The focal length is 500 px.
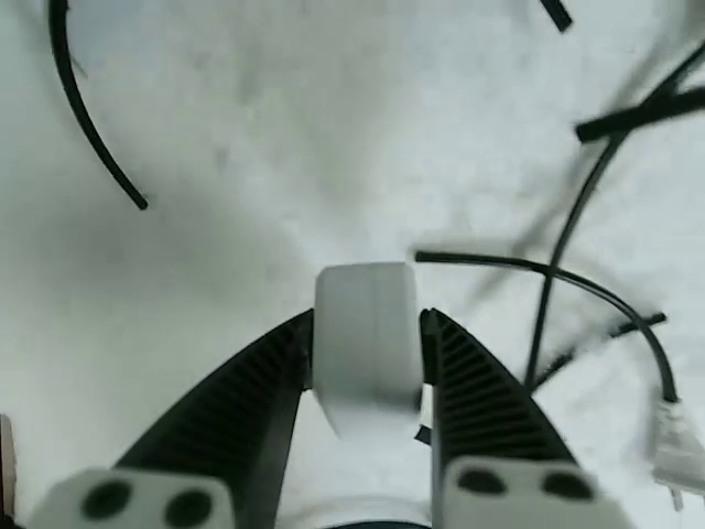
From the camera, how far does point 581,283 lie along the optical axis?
0.590 ft

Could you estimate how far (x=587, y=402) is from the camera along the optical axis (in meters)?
0.204

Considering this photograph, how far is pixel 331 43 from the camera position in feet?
0.508

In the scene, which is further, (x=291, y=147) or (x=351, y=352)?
(x=291, y=147)

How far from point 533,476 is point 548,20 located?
0.135 metres

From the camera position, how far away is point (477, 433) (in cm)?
9.0

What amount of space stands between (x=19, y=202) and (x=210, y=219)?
0.217ft

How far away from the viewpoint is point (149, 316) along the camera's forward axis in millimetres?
189

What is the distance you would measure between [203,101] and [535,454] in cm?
14.0

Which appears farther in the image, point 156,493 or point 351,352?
point 351,352

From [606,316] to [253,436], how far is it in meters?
0.150

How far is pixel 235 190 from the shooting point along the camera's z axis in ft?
0.562

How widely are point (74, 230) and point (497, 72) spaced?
0.505 feet

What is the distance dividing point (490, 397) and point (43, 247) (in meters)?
0.164

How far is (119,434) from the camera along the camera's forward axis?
0.685 ft

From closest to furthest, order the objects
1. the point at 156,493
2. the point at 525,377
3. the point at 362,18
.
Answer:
the point at 156,493
the point at 362,18
the point at 525,377

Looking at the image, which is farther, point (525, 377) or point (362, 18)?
point (525, 377)

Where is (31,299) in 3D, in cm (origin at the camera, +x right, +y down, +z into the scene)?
(-12.3, 1.3, 18.6)

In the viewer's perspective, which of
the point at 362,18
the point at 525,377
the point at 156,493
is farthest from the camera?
the point at 525,377

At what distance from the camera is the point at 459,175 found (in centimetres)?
17.0

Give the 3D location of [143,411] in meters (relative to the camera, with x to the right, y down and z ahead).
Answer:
(-0.089, 0.060, 0.204)

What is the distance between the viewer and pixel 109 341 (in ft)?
0.631

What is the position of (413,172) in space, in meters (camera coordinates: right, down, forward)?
(0.018, -0.032, 0.169)
